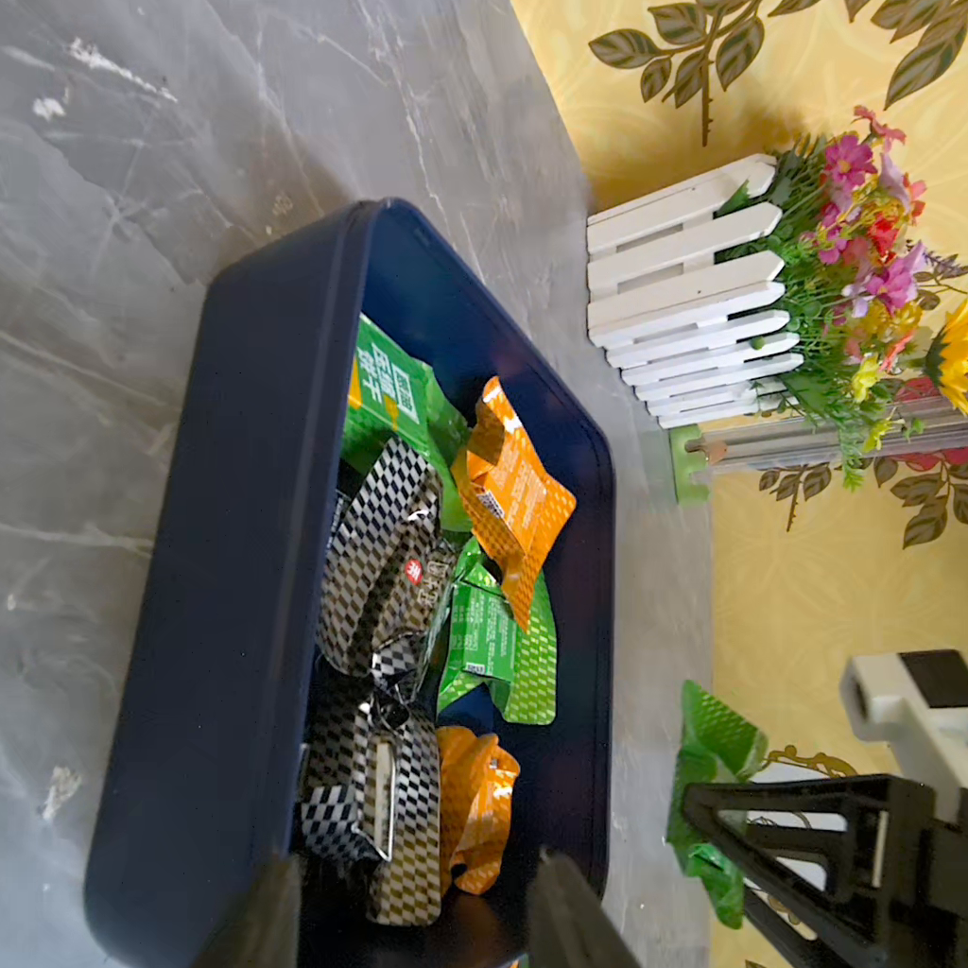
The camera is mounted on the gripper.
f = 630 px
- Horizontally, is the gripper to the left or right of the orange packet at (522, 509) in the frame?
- Left.
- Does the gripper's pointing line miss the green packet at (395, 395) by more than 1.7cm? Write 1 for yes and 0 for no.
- 1
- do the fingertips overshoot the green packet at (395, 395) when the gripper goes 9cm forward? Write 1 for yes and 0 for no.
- 0
